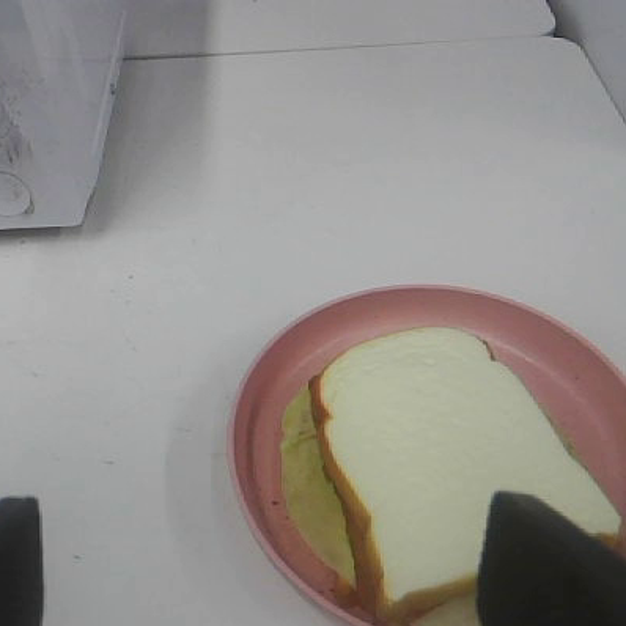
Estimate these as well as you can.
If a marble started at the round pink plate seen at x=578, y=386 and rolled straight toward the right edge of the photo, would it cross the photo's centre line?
no
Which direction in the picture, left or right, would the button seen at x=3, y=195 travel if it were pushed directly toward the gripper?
right
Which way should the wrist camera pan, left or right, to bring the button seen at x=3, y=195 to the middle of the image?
left
